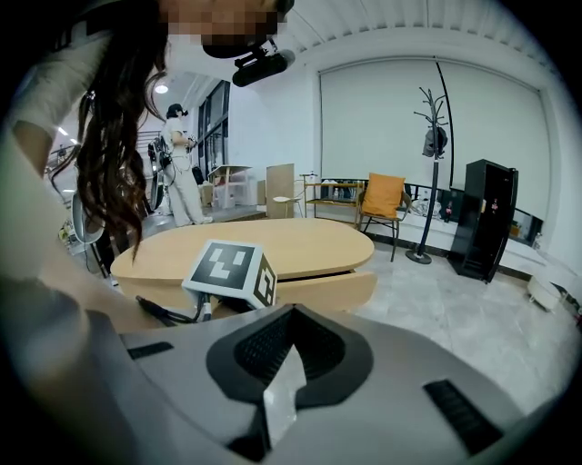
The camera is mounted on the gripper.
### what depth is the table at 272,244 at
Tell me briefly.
42 cm from the camera.

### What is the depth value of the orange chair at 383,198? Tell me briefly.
Maybe 123 cm.

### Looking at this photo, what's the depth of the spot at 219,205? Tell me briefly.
Maybe 249 cm.

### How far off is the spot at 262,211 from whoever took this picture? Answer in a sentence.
It's roughly 252 cm from the lens.

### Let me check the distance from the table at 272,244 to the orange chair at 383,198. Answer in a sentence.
The distance is about 133 cm.

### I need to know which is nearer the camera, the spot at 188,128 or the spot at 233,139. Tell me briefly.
Looks like the spot at 233,139.

